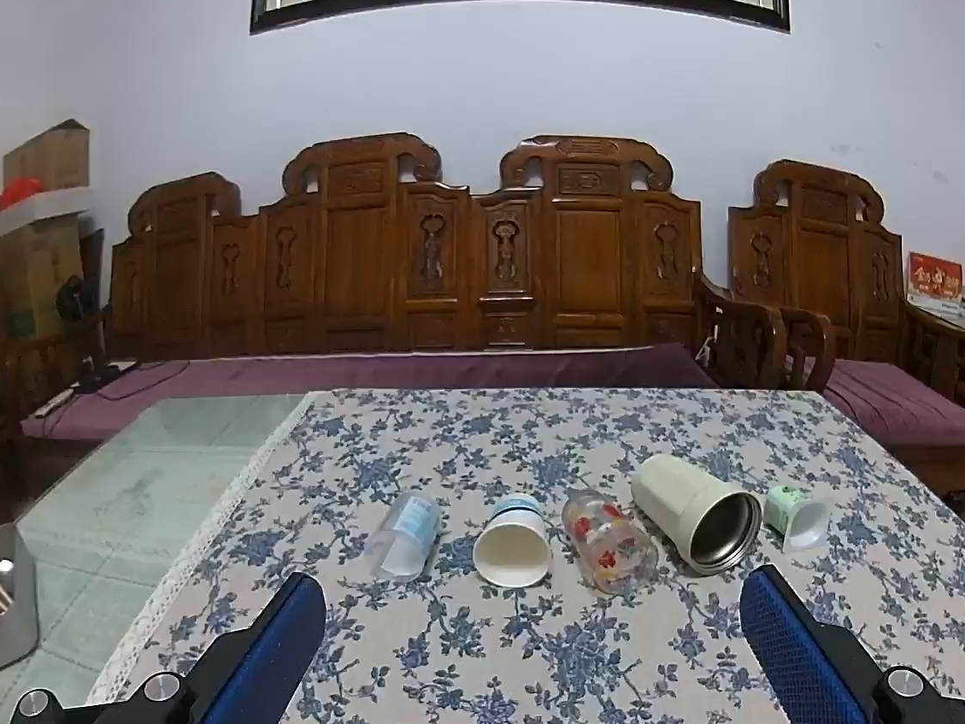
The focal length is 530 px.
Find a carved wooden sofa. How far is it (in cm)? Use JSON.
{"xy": [450, 274], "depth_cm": 151.8}
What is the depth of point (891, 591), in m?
0.443
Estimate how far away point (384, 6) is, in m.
1.224
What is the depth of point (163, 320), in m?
1.516
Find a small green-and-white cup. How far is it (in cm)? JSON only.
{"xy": [798, 515], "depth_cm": 50.7}
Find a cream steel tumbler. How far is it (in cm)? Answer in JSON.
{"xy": [698, 514], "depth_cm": 46.1}
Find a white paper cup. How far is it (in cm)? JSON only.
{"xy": [512, 550], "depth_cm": 47.0}
